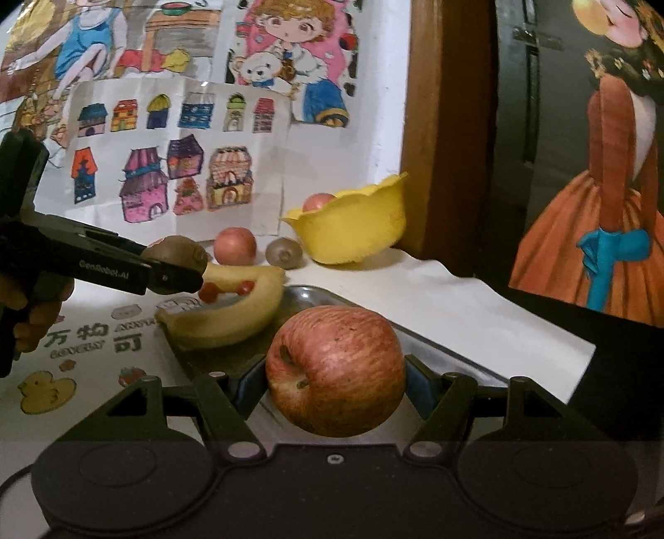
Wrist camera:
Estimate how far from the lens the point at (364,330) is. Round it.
The point at (364,330) sits about 11cm away.
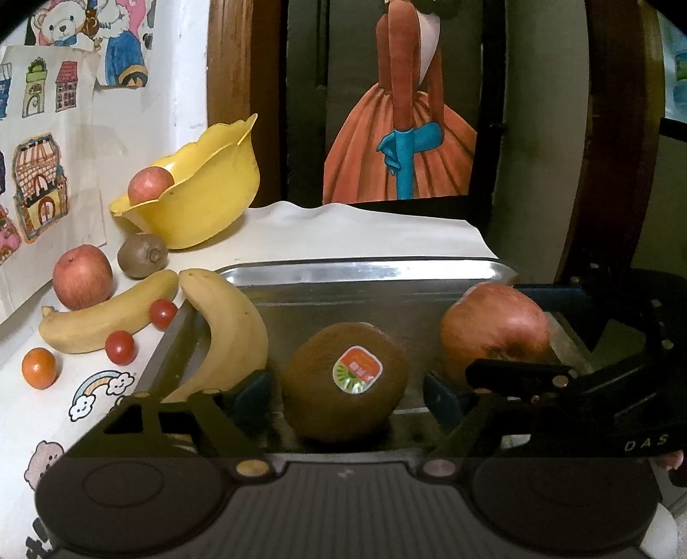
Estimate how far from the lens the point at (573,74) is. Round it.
The point at (573,74) sits about 69cm away.
